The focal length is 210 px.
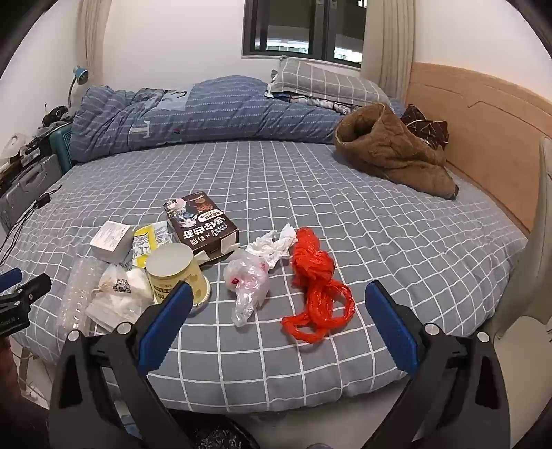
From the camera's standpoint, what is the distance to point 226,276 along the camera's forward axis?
0.841 ft

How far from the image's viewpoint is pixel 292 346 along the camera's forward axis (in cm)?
22.6

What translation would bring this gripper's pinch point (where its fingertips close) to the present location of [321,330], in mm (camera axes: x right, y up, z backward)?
(46, -87, -96)

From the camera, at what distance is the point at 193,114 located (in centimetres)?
78.3

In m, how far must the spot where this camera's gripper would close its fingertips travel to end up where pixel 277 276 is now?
0.187

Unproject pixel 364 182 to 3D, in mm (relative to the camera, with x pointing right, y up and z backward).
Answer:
(252, 128, -602)

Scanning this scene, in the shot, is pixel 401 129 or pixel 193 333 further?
pixel 401 129

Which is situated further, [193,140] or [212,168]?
[193,140]

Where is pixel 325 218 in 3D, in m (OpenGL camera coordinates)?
(0.094, 0.015, -0.444)

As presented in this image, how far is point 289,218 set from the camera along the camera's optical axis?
43.2 centimetres

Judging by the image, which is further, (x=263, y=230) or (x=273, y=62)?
(x=273, y=62)

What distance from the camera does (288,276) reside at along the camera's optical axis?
0.313 meters

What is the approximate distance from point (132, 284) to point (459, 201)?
877 mm

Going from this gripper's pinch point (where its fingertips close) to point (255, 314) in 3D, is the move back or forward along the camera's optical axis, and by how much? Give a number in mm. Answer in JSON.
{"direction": "forward", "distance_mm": 124}

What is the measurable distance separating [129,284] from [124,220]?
0.251 metres

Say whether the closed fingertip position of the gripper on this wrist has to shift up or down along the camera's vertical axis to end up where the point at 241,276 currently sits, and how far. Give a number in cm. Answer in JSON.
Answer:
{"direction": "down", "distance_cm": 2.6}

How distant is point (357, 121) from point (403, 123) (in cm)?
17.1

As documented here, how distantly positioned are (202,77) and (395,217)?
1.256m

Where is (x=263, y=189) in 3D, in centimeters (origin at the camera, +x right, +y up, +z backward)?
(-4.4, 9.0, -53.2)

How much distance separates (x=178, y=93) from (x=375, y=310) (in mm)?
1133

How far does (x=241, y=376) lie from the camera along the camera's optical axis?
0.194 metres

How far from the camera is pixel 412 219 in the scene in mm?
447

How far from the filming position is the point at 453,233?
1.310ft

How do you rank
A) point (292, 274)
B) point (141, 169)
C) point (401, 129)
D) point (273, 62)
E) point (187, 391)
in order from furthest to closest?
point (273, 62) > point (141, 169) > point (401, 129) > point (292, 274) > point (187, 391)

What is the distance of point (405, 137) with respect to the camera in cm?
58.5

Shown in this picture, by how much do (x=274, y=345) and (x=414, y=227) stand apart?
0.396 m

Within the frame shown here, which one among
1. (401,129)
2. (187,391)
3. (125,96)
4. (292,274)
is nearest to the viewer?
(187,391)
